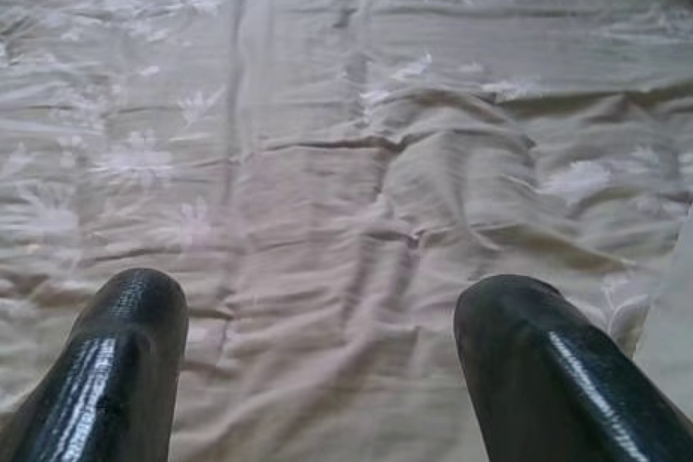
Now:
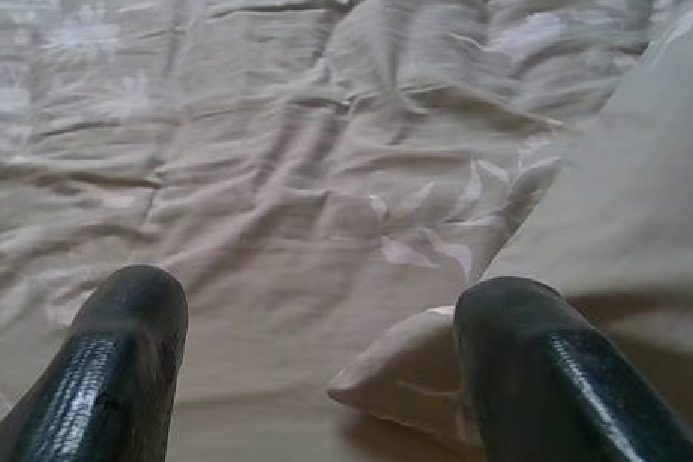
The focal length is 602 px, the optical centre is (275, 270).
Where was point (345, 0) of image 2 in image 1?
[397, 141]
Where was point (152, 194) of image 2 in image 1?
[225, 326]
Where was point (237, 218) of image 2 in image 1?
[328, 354]
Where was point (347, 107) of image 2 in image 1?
[416, 241]
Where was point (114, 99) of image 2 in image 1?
[174, 225]
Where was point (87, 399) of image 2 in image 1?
on the gripper
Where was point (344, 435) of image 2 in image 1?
out of view
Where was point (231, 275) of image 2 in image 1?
[329, 417]
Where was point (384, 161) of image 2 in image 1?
hidden
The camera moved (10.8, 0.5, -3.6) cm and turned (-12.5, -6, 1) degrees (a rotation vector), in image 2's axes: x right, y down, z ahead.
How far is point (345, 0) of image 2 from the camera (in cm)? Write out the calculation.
Match in image 1: (397, 141)
Lens distortion: small
With the camera's turn undone = (397, 141) rotated by (12.5, 6, -1) degrees = (473, -15)
Disparity in x = 473 − 345 = 128 px
Pixels from centre = 473 − 275 = 198 px
Depth = (focal length × move right − pixels from centre × move ahead) / disparity = (602 × 10.8 − 198 × (-3.6)) / 128 = (6501.6 − (-712.8)) / 128 = 7214.4 / 128 = 56.4 cm
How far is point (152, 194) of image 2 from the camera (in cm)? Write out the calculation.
Match in image 1: (225, 326)
Lens distortion: small
With the camera's turn undone = (225, 326) rotated by (12.5, 6, -1) degrees = (288, 194)
Disparity in x = 288 − 152 = 136 px
Pixels from centre = 288 − 275 = 13 px
Depth = (focal length × move right − pixels from centre × move ahead) / disparity = (602 × 10.8 − 13 × (-3.6)) / 136 = (6501.6 − (-46.8)) / 136 = 6548.4 / 136 = 48.1 cm
